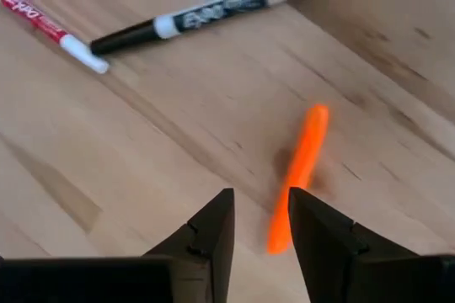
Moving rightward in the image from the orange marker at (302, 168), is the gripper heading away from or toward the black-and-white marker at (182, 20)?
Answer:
away from
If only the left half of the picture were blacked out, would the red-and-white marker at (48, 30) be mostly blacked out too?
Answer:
yes
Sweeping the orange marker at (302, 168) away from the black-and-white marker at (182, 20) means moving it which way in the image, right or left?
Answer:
right
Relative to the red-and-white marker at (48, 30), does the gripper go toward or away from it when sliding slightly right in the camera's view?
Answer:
away from
